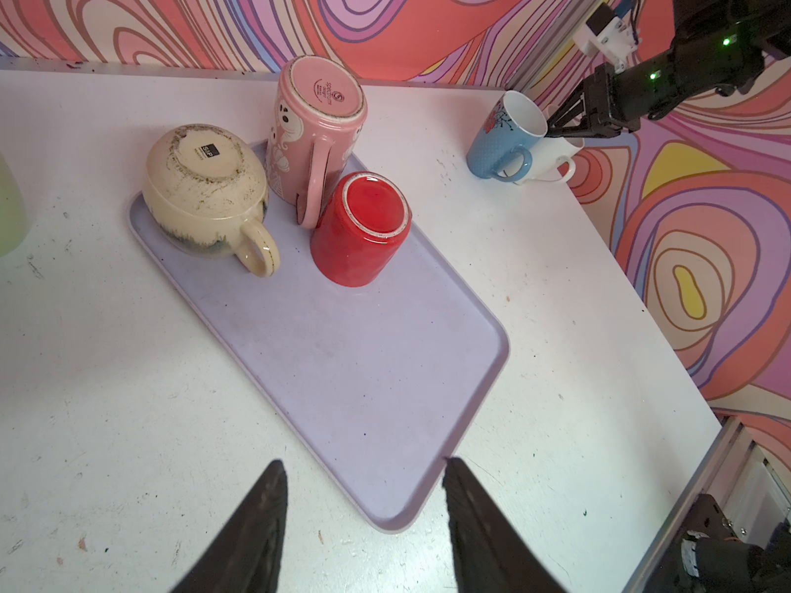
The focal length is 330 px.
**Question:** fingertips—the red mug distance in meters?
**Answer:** roughly 0.238 m

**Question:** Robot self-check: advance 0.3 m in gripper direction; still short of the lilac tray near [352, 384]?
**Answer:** no

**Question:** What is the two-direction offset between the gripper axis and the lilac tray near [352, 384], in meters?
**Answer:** left by 0.011 m, then down by 0.139 m

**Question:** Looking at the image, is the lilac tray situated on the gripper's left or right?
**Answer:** left

